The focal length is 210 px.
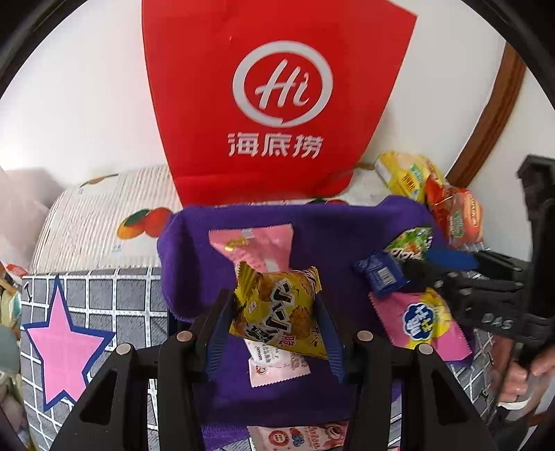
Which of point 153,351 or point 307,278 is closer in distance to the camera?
point 153,351

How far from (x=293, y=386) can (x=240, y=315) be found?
10.9 centimetres

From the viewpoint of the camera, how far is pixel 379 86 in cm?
14.5

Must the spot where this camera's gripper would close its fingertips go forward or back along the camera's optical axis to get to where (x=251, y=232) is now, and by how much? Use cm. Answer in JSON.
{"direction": "forward", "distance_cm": 5.1}

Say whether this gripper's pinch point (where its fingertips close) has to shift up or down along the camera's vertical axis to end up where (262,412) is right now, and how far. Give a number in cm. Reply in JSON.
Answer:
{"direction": "down", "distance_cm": 10.7}

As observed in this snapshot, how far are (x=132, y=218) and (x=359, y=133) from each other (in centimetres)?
29.8

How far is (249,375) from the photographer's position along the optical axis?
0.525ft

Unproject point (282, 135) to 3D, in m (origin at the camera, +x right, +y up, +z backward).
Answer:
(0.009, 0.103, -0.190)

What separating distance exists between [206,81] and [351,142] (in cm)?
16.1

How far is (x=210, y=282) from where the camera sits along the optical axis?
7.98 inches

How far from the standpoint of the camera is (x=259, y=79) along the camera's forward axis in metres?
0.14

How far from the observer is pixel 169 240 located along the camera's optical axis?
7.46 inches

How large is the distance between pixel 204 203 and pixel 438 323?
29.2 cm

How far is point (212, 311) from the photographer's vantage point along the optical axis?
0.09 metres

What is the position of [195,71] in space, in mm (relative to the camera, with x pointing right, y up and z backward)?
(-61, 132, -118)

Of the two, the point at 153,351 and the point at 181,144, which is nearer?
the point at 153,351

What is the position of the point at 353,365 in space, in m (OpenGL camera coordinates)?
(0.029, -0.046, -0.064)

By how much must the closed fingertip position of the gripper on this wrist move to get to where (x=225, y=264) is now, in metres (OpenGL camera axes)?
(-0.049, 0.011, -0.083)

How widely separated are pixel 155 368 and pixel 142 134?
0.32 metres

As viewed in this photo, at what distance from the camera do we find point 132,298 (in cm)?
18.0

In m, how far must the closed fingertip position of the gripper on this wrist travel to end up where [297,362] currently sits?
0.08

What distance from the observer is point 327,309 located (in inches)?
3.71

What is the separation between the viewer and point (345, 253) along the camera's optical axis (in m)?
0.24

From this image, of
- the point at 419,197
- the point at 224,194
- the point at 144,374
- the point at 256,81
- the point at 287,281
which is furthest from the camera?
the point at 419,197

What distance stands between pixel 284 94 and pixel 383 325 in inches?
9.24

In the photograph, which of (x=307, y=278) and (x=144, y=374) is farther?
(x=307, y=278)

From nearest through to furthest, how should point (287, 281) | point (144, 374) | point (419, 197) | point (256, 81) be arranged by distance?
1. point (144, 374)
2. point (287, 281)
3. point (256, 81)
4. point (419, 197)
